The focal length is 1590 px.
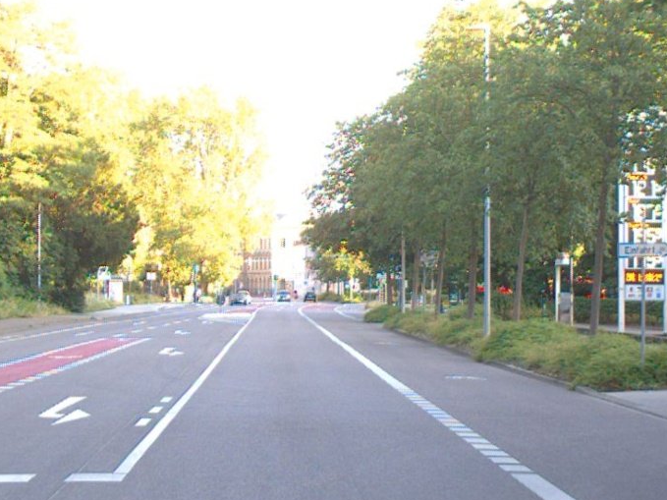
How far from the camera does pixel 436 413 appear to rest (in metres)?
20.7

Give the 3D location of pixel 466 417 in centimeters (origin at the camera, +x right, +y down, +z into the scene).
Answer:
(166, 201, 1985)

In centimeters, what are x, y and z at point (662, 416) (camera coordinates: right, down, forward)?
(432, 210, 2083)

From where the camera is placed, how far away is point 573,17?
31595 mm

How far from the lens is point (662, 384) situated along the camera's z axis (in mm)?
26450

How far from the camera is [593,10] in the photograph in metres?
30.1

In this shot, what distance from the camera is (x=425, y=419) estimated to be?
19.5 metres

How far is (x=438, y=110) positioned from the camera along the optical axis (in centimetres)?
4865

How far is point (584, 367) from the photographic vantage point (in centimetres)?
2814

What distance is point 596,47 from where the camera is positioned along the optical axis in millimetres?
29367

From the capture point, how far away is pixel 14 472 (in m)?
13.3

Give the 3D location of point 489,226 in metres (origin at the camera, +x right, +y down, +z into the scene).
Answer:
(4.36, -0.62, 44.44)
